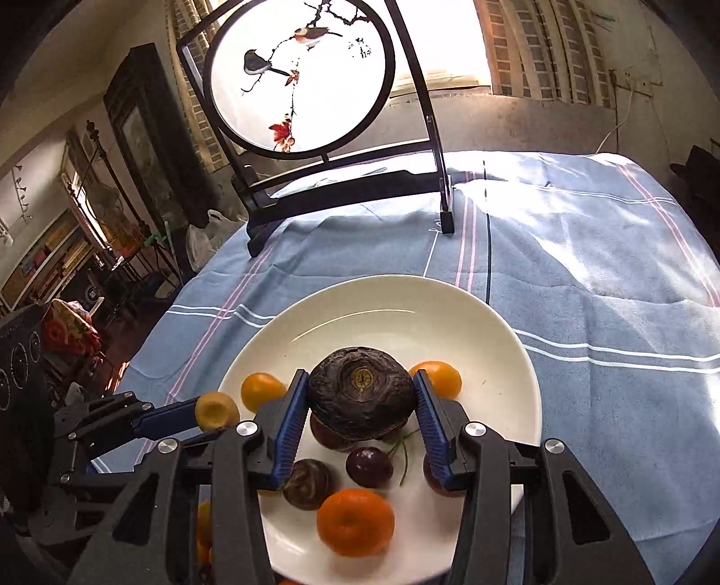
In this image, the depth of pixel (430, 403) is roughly 96 mm.
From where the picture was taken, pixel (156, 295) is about 2201 mm away.
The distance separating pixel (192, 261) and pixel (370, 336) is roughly 1215 mm.
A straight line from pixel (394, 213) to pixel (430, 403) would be 377 mm long.
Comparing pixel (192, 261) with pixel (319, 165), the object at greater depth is pixel (192, 261).
